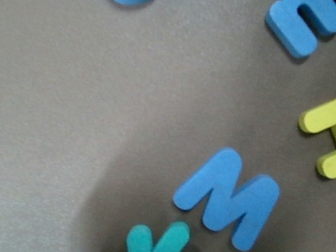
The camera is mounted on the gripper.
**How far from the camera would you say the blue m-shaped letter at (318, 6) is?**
13.5 centimeters.

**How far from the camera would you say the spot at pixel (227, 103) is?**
14.6 centimeters.

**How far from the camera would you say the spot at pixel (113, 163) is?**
15.0 centimeters.

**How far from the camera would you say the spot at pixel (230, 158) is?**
14.0 centimeters.

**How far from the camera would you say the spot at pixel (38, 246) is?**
15.4 centimeters.

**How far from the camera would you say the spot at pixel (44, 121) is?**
15.1 centimeters.

